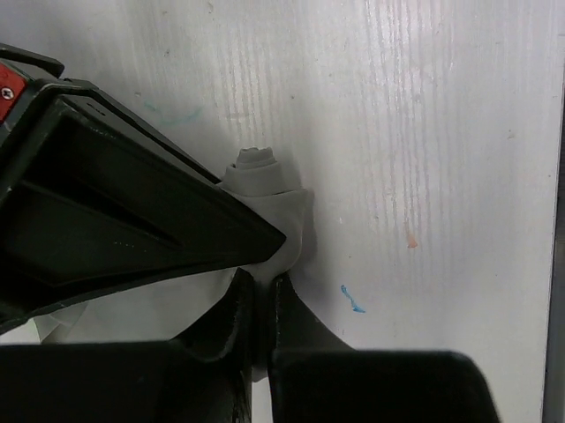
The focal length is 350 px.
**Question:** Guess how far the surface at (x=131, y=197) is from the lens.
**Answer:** roughly 104 millimetres

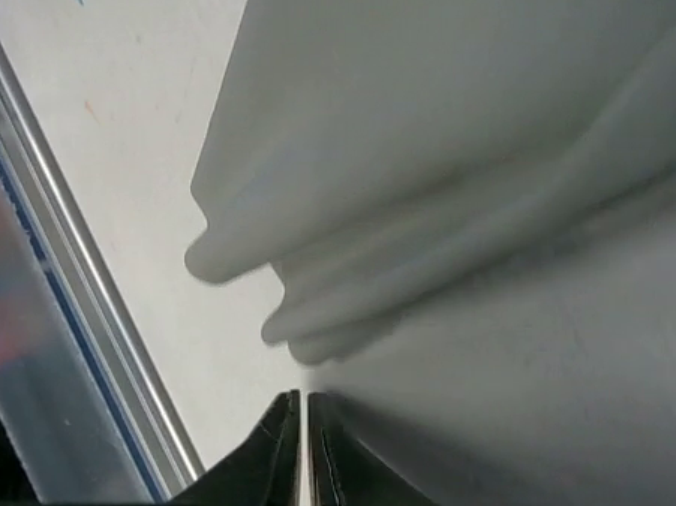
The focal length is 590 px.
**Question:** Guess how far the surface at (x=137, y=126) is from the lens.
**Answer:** roughly 181 millimetres

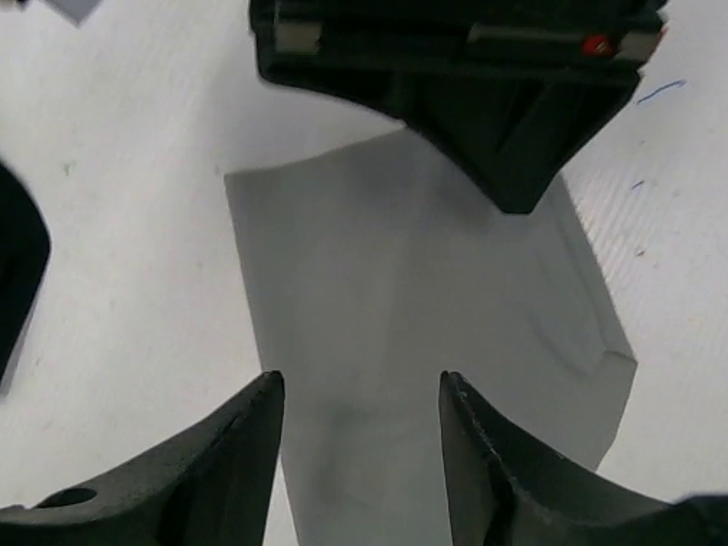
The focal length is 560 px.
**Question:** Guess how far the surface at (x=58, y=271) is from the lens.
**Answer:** roughly 266 millimetres

